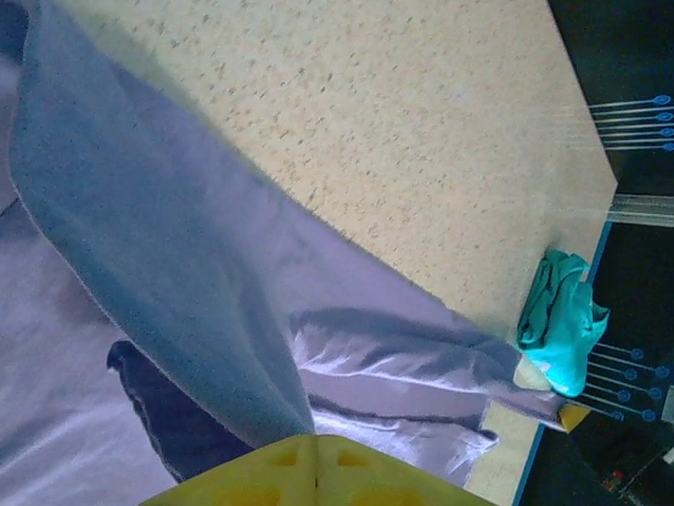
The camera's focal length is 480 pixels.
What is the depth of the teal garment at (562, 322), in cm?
65.6
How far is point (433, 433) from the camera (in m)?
0.516
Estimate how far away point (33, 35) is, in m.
0.190
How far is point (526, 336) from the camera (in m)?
0.617
